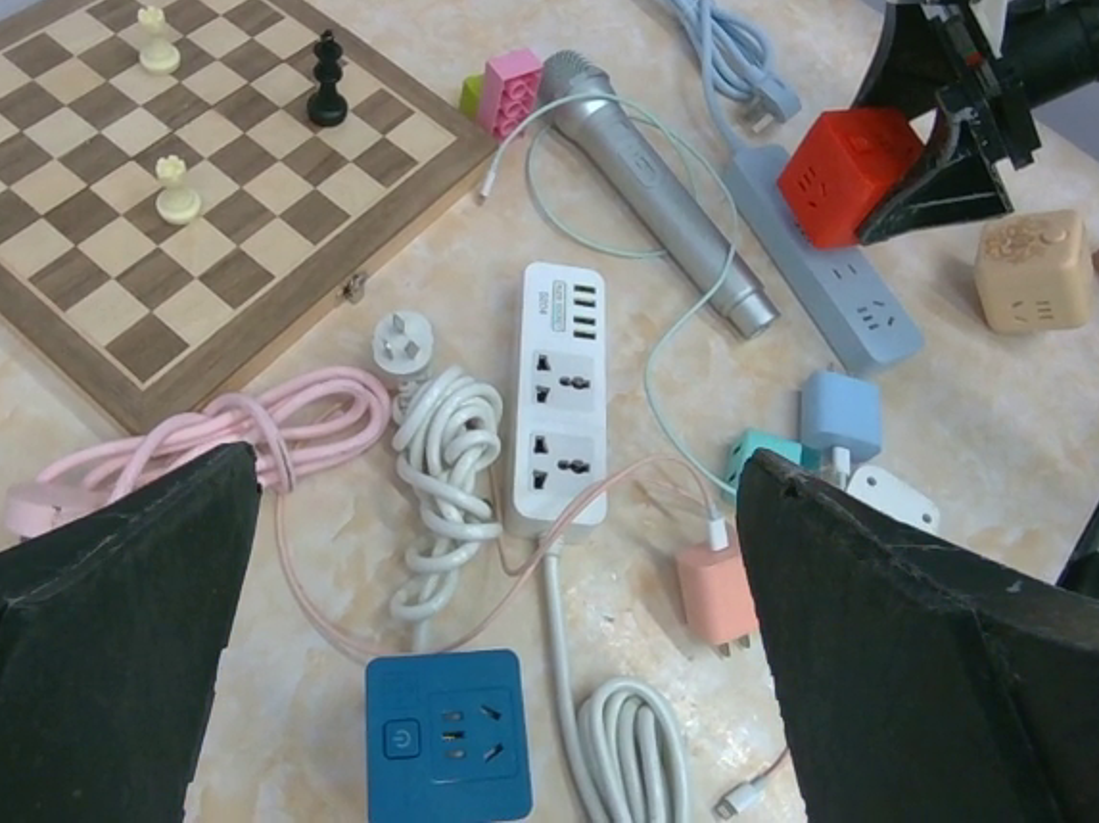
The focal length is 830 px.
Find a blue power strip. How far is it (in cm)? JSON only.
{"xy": [449, 774], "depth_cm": 29.6}
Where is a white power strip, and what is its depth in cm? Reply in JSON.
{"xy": [557, 440], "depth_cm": 43.8}
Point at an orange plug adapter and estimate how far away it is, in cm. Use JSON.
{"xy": [722, 616], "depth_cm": 40.4}
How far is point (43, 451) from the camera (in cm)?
42.0
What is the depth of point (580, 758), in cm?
38.3
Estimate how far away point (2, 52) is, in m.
0.509
